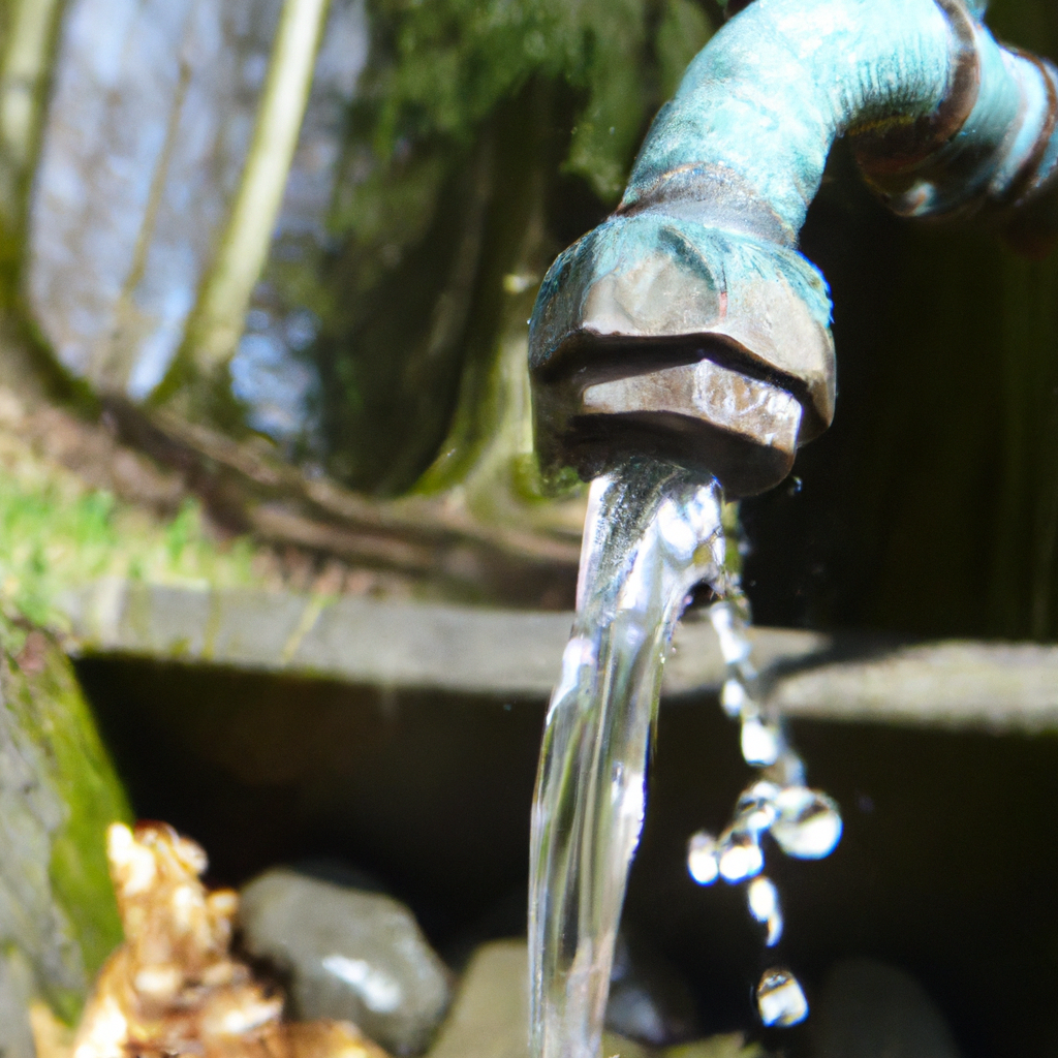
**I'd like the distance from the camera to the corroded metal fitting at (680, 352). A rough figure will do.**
It's about 15 cm away.

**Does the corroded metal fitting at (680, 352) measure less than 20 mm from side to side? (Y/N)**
N

